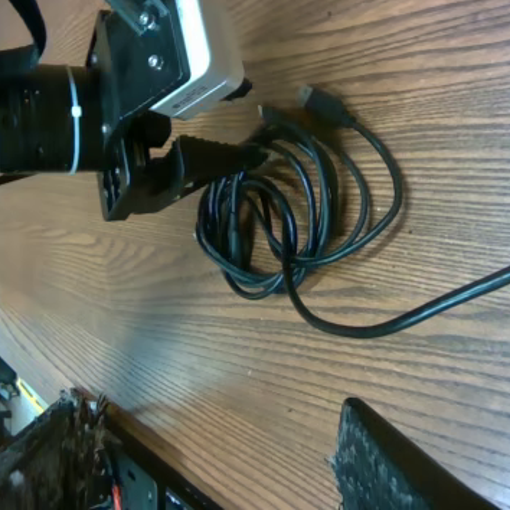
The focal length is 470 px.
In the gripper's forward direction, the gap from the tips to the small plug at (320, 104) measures 22.5 cm.
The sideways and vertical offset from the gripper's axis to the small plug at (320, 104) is 5.9 cm to the right and 3.3 cm up.
